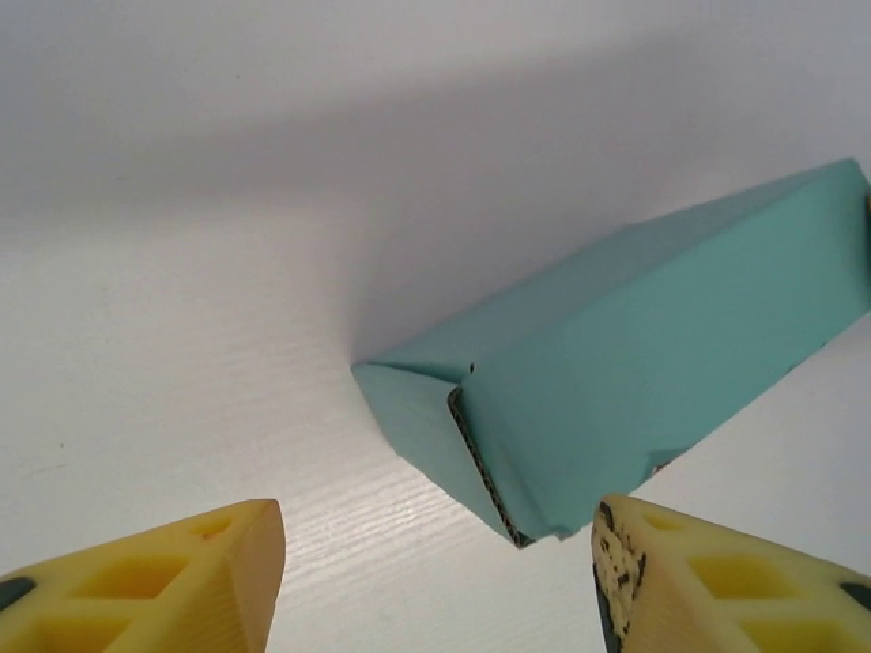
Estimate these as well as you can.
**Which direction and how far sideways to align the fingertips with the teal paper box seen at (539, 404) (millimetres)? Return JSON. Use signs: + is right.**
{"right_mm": 21}

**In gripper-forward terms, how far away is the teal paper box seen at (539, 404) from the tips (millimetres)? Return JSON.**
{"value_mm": 28}

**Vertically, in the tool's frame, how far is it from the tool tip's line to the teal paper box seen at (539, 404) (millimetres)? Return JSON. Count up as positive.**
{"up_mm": 6}

